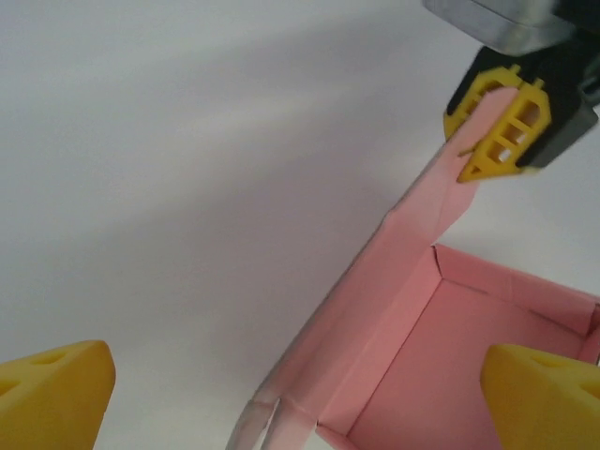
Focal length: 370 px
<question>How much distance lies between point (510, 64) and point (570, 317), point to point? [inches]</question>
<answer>6.8 inches or so.</answer>
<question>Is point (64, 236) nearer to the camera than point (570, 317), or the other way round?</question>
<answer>Point (570, 317) is closer.</answer>
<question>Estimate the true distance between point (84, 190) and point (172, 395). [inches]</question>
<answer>Straight line: 7.0 inches.</answer>
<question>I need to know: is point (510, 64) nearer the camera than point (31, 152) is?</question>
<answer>yes</answer>
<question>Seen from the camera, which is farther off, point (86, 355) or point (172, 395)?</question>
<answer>I think point (172, 395).</answer>
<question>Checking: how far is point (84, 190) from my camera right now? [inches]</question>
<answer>Looks like 11.9 inches.</answer>
